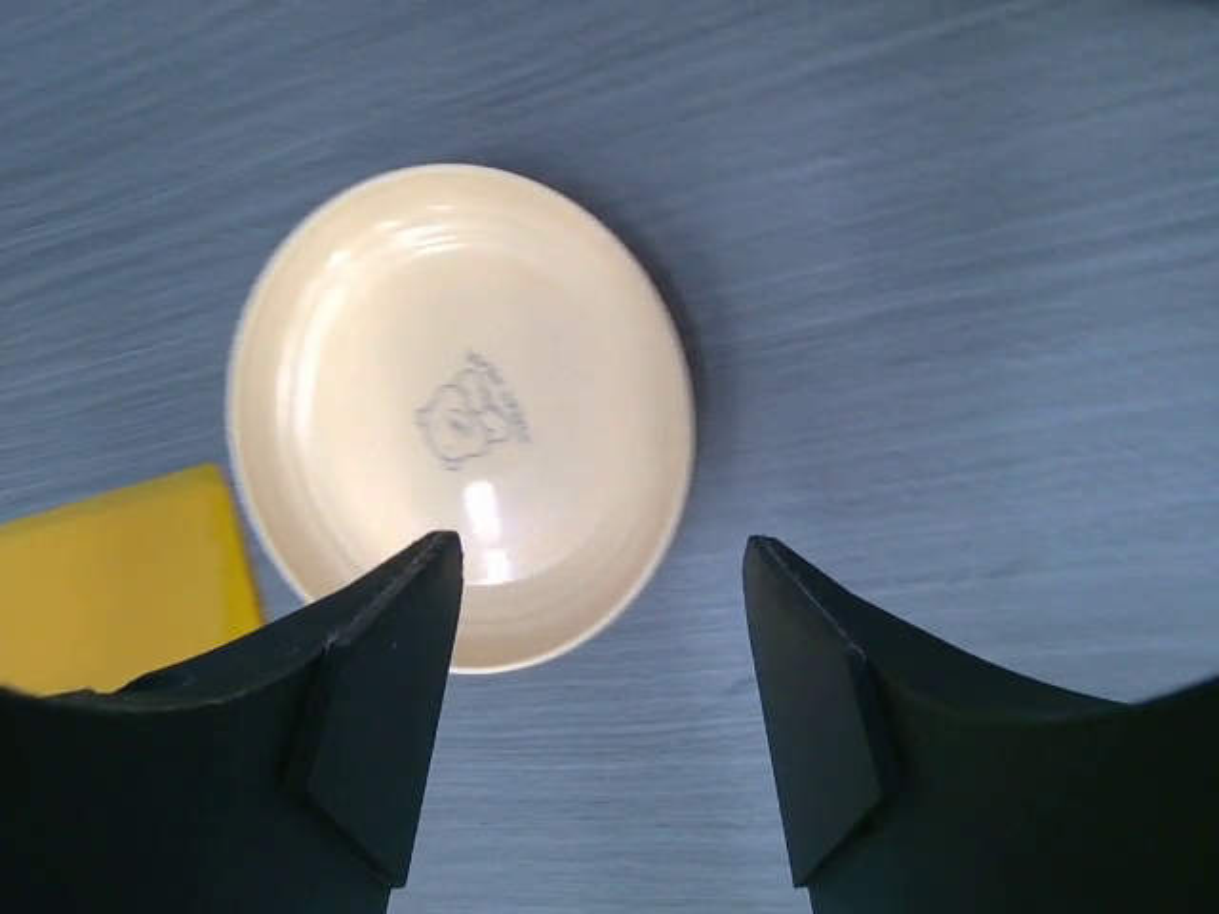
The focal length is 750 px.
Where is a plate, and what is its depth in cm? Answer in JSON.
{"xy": [459, 360], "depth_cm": 30.2}
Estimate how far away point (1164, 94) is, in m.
0.24
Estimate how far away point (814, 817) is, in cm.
9.7
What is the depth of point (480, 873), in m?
0.34
